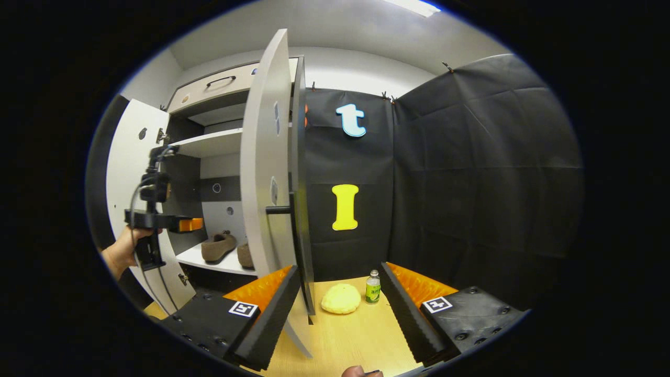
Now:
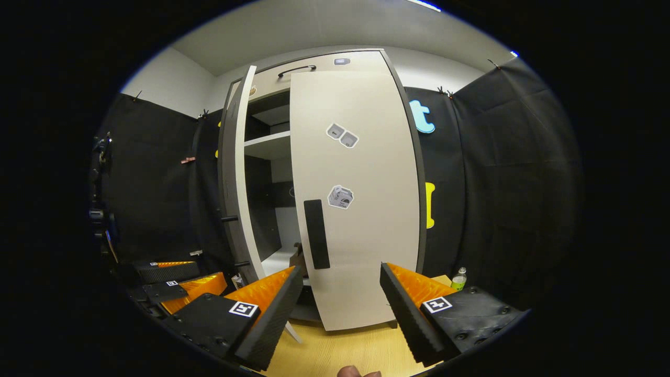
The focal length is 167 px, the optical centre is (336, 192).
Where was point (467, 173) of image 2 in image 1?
[397, 177]
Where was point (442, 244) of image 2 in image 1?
[365, 246]
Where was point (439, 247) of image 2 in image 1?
[363, 249]
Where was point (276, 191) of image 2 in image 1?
[201, 186]
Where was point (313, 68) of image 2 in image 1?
[233, 78]
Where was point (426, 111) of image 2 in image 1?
[360, 115]
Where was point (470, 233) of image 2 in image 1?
[398, 235]
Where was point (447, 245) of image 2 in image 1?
[374, 247]
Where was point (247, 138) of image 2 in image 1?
[180, 139]
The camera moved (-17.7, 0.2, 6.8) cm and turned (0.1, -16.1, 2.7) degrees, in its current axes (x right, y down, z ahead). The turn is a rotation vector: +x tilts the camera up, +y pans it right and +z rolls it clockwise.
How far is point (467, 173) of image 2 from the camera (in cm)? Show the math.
In image 1: (397, 177)
Lens distortion: too large to triangulate
Depth ≈ 83.4 cm
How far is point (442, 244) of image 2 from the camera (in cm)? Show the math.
In image 1: (365, 246)
Lens distortion: too large to triangulate
Depth ≈ 90.6 cm
